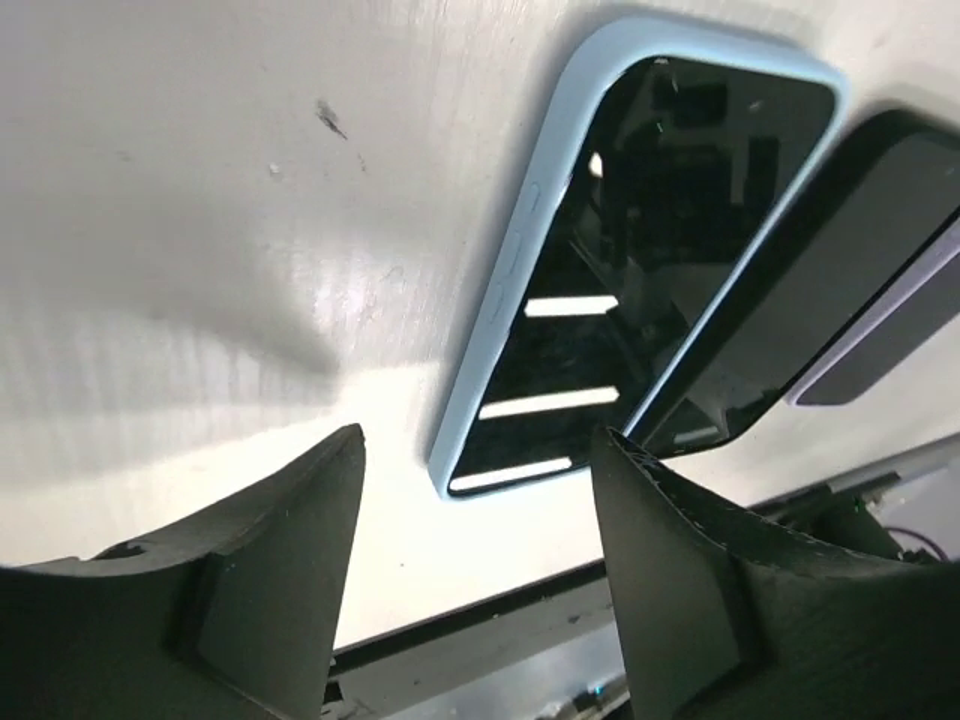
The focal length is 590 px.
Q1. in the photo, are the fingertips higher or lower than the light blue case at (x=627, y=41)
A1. lower

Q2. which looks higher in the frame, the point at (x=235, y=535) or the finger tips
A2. the finger tips

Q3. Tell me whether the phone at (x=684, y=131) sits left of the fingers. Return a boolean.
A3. false

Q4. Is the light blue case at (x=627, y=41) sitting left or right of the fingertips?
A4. right

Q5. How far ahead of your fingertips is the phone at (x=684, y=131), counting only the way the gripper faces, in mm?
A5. ~35 millimeters

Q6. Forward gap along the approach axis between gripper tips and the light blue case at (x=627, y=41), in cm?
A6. ~3.3 centimeters

